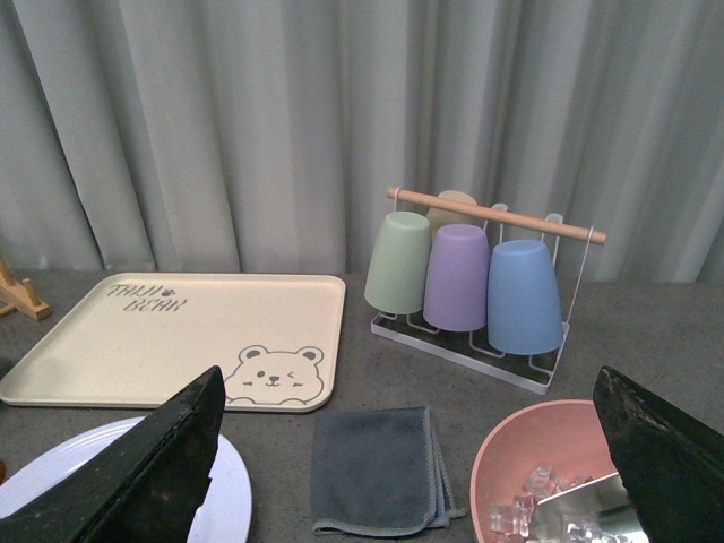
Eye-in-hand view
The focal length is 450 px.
which nearer the spot at pixel (95, 144) vs the spot at pixel (692, 498): the spot at pixel (692, 498)
which nearer the spot at pixel (473, 129) vs the spot at pixel (623, 404): the spot at pixel (623, 404)
range the spot at pixel (681, 89) to the spot at pixel (160, 137): 71.3 centimeters
depth at the spot at pixel (160, 137): 62.1 centimeters
the spot at pixel (95, 144) / the spot at pixel (462, 344) distance: 57.9 centimeters
measured distance the spot at pixel (692, 498) to the spot at pixel (623, 404): 1.9 centimeters
